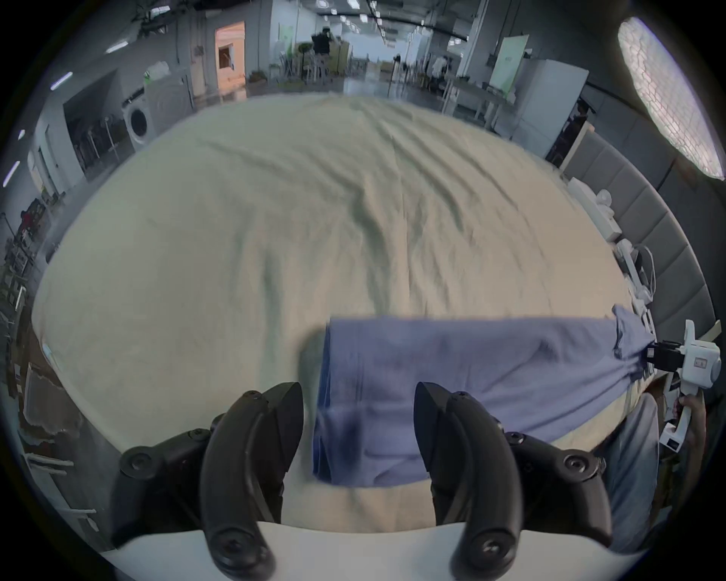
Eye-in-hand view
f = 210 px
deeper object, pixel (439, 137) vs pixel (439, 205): pixel (439, 137)
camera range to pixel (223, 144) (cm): 32.4
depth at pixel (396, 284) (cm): 18.8
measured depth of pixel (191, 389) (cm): 12.3
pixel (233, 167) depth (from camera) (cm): 27.2
